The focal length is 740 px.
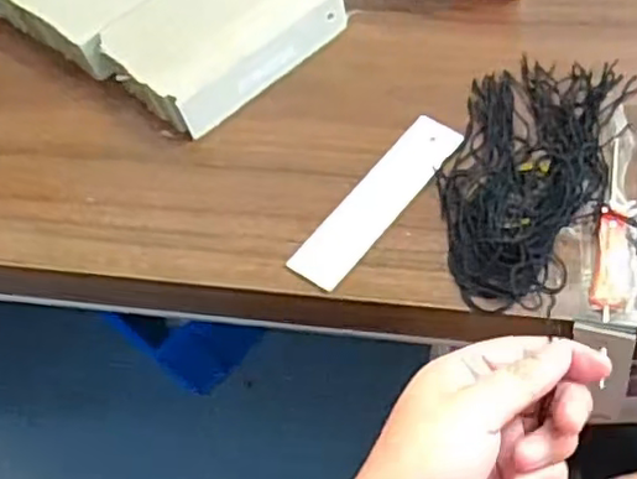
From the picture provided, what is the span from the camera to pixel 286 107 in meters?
0.497

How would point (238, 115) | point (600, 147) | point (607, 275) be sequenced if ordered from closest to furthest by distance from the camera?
point (607, 275), point (600, 147), point (238, 115)

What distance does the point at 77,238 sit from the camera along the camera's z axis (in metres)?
0.475

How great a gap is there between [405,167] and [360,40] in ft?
0.370

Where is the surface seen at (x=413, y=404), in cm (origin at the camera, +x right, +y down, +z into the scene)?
(4.0, 6.9, 30.4)

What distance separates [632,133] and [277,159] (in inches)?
8.45

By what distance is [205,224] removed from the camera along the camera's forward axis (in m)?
0.467

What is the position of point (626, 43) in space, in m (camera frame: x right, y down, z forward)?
(0.198, -0.125, 0.468)

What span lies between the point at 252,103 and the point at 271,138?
32 mm

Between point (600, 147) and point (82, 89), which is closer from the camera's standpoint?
point (600, 147)

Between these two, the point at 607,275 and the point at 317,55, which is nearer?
the point at 607,275

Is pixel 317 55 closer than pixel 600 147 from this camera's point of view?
No

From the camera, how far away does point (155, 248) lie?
46.7 cm

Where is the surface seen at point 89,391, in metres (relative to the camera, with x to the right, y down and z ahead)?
(-0.342, 0.242, 1.220)

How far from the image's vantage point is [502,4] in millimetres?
515

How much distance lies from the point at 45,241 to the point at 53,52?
0.154 meters

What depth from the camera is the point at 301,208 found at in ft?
1.497

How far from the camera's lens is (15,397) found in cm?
125.2

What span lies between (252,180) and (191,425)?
0.809 m

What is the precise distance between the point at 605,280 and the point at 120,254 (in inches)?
10.97

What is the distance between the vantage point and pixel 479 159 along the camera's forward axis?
0.442m

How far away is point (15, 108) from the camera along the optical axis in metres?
0.545

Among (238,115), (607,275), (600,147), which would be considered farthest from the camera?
(238,115)
